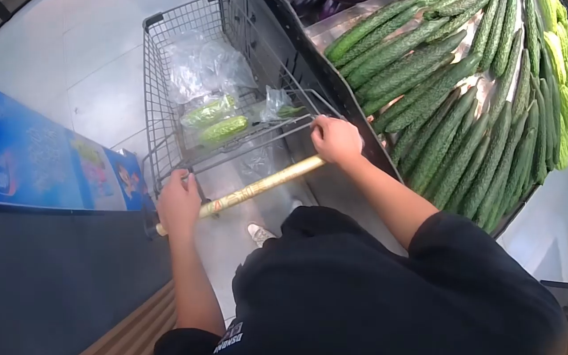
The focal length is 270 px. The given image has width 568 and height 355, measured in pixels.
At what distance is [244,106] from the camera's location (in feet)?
3.41

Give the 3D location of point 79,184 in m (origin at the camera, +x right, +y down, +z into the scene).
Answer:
(-0.640, 0.044, 0.681)

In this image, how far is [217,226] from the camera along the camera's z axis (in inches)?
51.88

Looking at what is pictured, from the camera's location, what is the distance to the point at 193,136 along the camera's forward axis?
3.296 feet

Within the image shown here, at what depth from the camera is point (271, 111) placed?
2.790ft

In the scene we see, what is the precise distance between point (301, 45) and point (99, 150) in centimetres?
88.0

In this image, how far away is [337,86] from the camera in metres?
0.66

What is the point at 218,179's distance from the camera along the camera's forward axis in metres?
1.40

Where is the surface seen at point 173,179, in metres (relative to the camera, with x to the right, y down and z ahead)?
(-0.215, 0.008, 0.501)

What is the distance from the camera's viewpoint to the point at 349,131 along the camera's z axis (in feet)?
1.75

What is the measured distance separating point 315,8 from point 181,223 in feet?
1.99

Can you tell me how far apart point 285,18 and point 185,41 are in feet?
1.61

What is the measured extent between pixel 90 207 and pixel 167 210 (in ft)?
1.52

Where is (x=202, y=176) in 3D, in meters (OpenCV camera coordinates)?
(-0.422, 0.000, 1.381)

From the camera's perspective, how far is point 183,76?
981 millimetres

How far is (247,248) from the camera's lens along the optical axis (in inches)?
51.22
